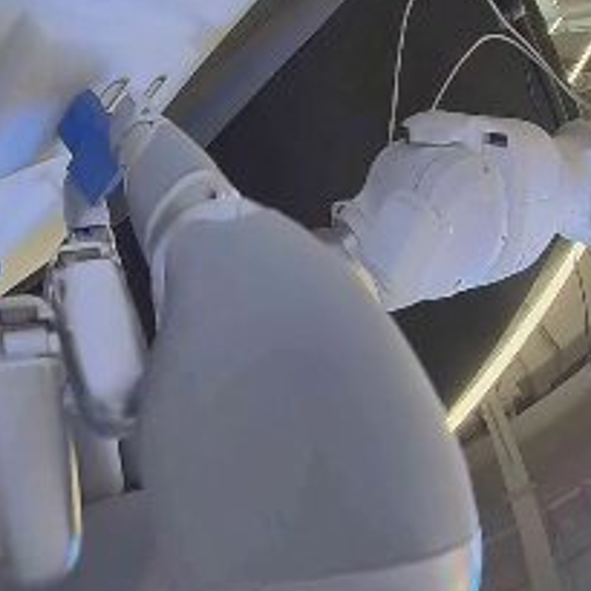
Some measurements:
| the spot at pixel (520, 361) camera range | 3.3 m |
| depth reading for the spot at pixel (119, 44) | 0.1 m |
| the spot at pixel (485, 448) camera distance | 3.1 m |
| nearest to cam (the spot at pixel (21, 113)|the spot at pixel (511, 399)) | The spot at pixel (21, 113) |
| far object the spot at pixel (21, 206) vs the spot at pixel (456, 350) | The spot at pixel (456, 350) |
